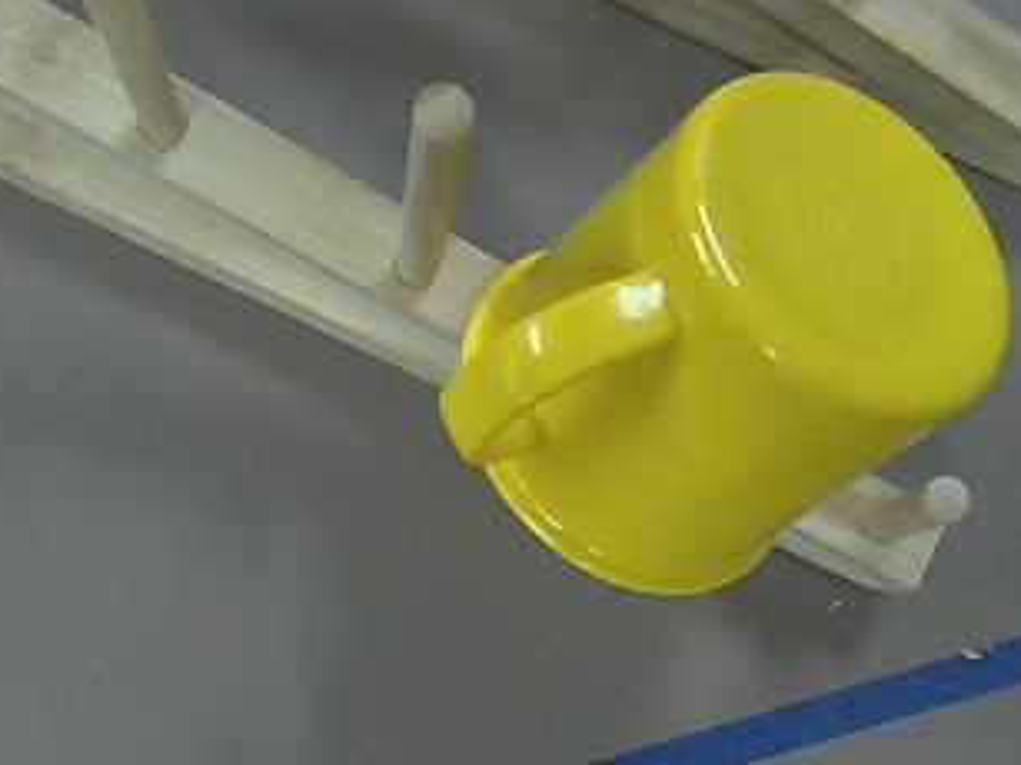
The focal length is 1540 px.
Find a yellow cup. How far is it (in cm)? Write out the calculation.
Position in the image: (773, 304)
Endpoints: (522, 519), (943, 162)
Span in pixels = sqrt((943 - 522)^2 + (519 - 162)^2) = 552 px
Real span ≈ 9.4 cm
Distance = focal length * real span / span in pixels = 1540 * 9.4 / 552 = 26.2 cm
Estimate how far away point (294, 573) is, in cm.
35.3
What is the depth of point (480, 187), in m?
0.36
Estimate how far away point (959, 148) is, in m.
0.35
